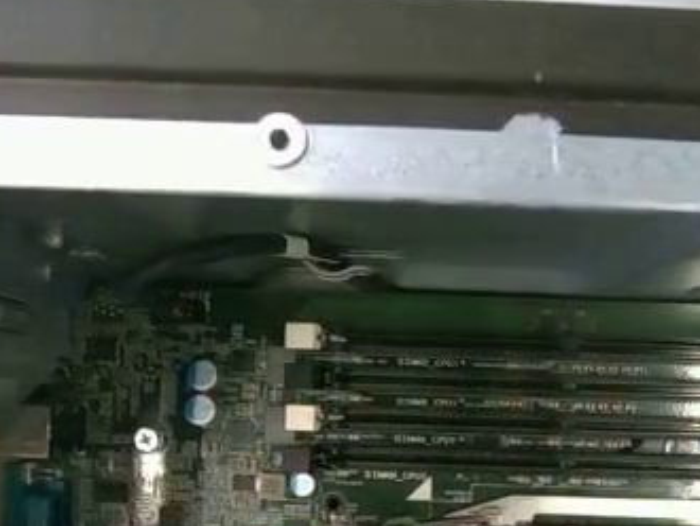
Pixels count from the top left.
The distance from the camera to the point at (590, 300) is 8.5 inches.
The depth of the point at (60, 255) is 6.6 inches.
The point at (285, 376) sits 8.1 inches from the camera.
Looking through the camera, the point at (85, 170) is about 3.1 inches away.
The point at (624, 145) appears at a camera distance of 3.1 inches.
